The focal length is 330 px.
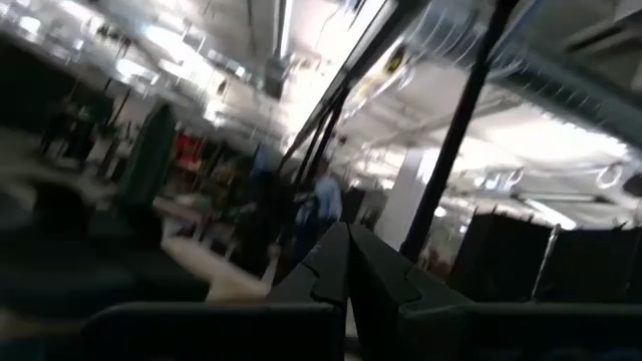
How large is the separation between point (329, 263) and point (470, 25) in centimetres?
278.4

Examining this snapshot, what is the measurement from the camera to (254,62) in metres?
4.85

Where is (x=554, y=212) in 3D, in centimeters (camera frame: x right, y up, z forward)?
(324.5, -39.4, 453.0)

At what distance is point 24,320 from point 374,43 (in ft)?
8.18

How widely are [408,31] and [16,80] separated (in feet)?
14.73

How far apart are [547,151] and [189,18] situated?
5002 millimetres

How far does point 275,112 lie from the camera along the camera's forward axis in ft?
17.32

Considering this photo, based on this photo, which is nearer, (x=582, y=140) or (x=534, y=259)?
(x=534, y=259)

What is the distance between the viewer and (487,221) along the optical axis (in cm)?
296.1

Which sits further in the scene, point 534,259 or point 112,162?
point 112,162

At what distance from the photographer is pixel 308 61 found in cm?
434.3

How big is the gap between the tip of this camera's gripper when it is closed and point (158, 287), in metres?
0.25

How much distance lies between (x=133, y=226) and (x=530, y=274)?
2949 mm

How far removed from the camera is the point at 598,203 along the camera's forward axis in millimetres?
4183

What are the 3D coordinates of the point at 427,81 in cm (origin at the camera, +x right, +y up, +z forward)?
(119.1, 117.2, 370.4)

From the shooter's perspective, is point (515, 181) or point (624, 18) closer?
point (624, 18)

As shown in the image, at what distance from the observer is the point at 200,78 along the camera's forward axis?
5186 mm

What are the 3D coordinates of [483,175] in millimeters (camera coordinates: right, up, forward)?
(2410, 123, 4895)

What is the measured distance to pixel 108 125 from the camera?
4616 millimetres

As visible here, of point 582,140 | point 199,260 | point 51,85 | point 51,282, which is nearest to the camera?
point 51,282

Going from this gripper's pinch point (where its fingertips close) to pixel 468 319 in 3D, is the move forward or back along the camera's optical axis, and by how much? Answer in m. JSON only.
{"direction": "back", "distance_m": 0.072}

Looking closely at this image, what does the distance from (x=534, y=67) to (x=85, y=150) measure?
527.3 centimetres

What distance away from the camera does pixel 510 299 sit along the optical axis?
2542 mm

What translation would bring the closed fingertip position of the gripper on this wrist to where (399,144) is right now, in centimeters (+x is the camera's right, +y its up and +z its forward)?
(120.5, 64.6, 508.7)

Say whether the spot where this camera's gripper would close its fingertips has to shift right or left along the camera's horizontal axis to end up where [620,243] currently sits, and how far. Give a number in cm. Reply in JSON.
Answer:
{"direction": "right", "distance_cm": 175.3}

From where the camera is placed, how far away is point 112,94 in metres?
4.62

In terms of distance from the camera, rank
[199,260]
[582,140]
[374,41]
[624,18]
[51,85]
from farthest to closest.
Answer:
1. [51,85]
2. [582,140]
3. [374,41]
4. [624,18]
5. [199,260]
